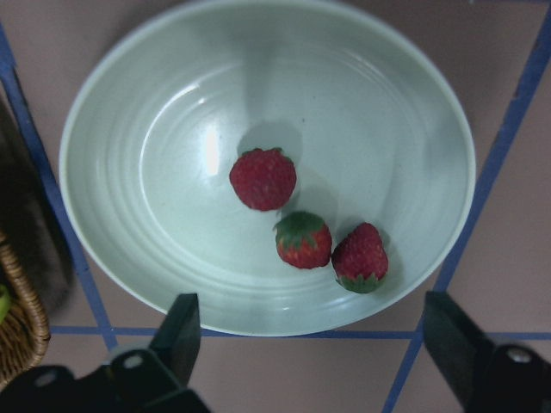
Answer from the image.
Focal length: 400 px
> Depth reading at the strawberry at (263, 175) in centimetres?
That's 18.2 cm.
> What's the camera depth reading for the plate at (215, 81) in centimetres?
17.4 cm or so.
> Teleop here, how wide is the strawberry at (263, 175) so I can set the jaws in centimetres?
Approximately 2.9 cm.
